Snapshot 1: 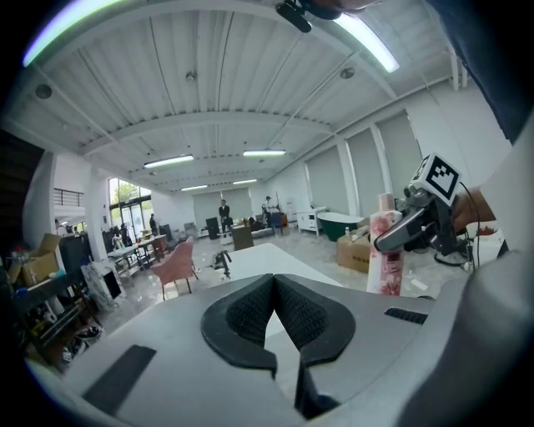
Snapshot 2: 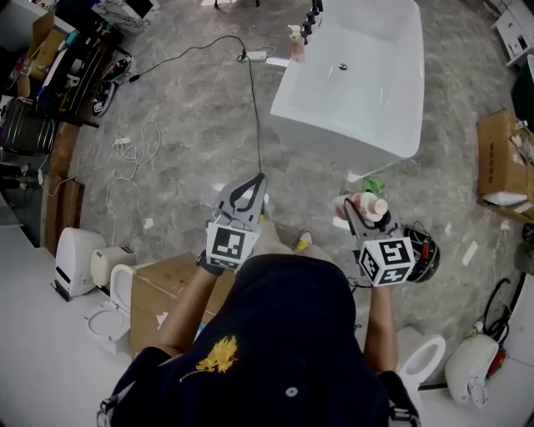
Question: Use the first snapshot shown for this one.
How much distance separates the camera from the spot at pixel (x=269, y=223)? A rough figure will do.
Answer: 17 ft

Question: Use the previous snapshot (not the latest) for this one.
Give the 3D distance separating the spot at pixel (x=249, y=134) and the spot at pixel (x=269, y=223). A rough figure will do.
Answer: 11 ft

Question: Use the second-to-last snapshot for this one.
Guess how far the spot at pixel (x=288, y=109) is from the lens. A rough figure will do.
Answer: 7 ft

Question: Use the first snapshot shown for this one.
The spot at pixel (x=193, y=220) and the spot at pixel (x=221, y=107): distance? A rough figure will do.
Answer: 16 ft

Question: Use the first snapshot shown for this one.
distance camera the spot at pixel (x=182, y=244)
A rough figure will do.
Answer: 6 ft

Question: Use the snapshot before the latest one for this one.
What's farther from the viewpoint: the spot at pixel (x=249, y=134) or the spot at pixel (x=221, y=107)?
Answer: The spot at pixel (x=249, y=134)

